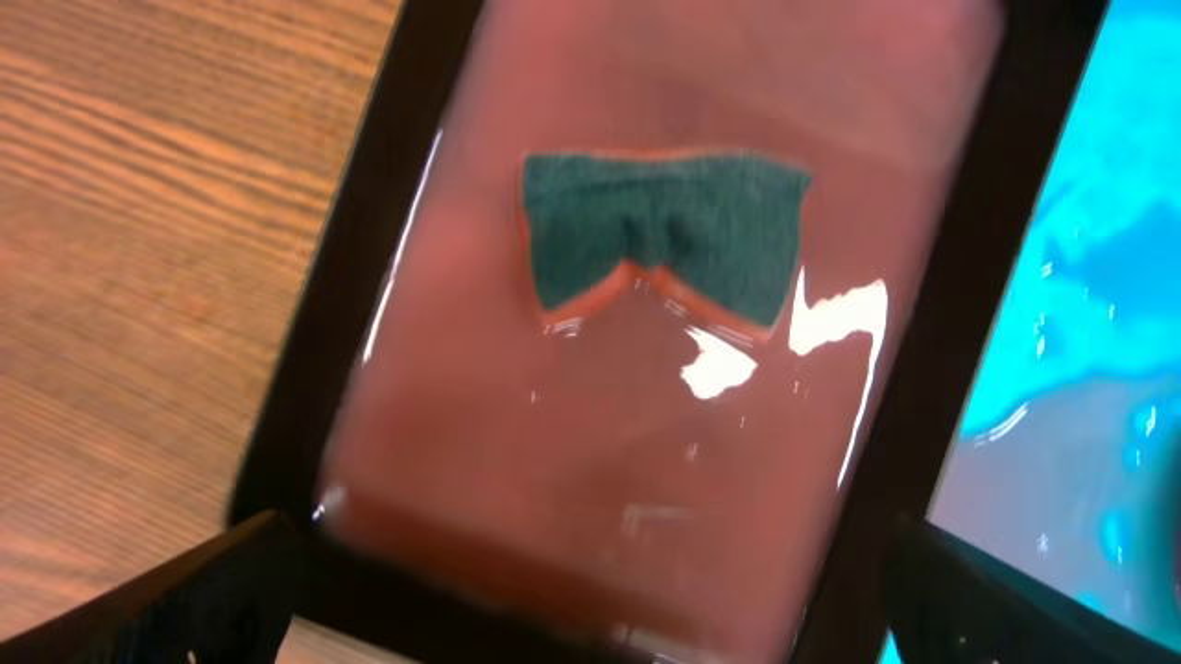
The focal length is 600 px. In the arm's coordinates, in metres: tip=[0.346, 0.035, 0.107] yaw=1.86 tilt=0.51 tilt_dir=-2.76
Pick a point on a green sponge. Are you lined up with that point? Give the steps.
Green sponge: pixel (694, 214)
Spot straight below the gripper: (606, 450)
Offset right in the picture ≈ 0.027 m
Offset up in the picture ≈ 0.072 m
Picture right, in the arm's axes = (cos(yaw), sin(yaw)) = (cos(1.86), sin(1.86)) = (-0.285, 0.958)
Picture up, in the arm's axes = (-sin(yaw), cos(yaw)) = (-0.958, -0.285)
Move = offset right · picture right + offset up · picture up = 0.027 · (-0.285, 0.958) + 0.072 · (-0.958, -0.285) = (-0.077, 0.005) m
Target = tip + move = (0.346, 0.035) + (-0.077, 0.005) = (0.269, 0.040) m
Length of the move = √((-0.077)² + 0.005²) = 0.077 m
Lined up (within 0.02 m)? 0.077 ≥ 0.02, so no
